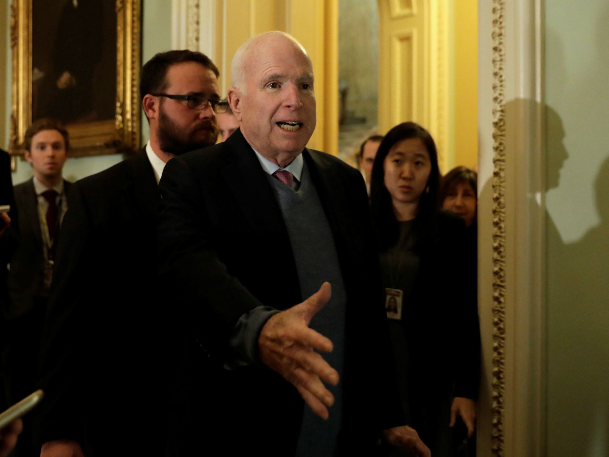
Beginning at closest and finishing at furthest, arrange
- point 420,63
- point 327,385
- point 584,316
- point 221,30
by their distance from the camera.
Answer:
point 327,385 → point 584,316 → point 221,30 → point 420,63

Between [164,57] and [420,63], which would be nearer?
[164,57]

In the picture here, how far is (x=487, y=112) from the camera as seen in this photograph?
7.75 feet

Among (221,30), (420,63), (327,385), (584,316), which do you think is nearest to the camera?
(327,385)

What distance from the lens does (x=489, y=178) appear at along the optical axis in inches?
93.0

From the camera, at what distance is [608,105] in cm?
209

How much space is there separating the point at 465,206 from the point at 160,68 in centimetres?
200

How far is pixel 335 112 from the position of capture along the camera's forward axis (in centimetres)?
415

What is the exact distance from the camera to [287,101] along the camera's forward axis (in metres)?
1.54

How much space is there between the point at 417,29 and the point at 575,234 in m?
4.94

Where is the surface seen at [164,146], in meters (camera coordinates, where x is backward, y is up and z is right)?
(-2.16, 0.30, -0.52)

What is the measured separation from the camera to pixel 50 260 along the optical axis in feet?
12.2

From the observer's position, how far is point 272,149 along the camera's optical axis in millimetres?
1589

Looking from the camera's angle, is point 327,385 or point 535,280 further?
point 535,280

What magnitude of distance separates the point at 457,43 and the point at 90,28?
4113mm

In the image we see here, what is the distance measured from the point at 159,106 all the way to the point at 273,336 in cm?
138

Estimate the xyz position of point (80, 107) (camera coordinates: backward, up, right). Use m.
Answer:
(-4.33, 0.89, -1.66)

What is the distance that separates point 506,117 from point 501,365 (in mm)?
979

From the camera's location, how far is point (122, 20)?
3.89 metres

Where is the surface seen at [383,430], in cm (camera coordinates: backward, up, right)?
(-171, -59, 23)

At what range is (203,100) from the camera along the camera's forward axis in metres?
2.24

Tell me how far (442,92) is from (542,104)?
4446 millimetres
